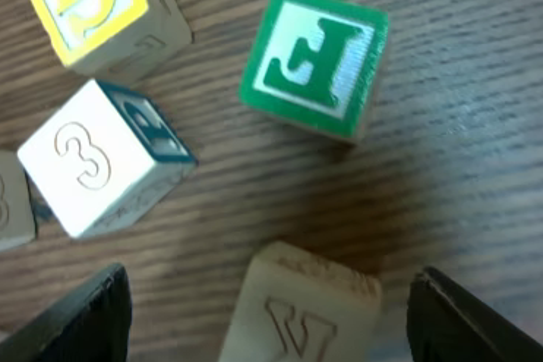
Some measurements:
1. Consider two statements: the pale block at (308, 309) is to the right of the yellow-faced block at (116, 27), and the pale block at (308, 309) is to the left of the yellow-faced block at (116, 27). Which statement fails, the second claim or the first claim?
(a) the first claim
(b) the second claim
(b) the second claim
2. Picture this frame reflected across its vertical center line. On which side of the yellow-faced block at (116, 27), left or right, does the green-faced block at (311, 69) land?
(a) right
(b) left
(b) left
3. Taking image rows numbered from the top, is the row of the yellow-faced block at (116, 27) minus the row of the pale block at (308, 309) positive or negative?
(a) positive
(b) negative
(b) negative
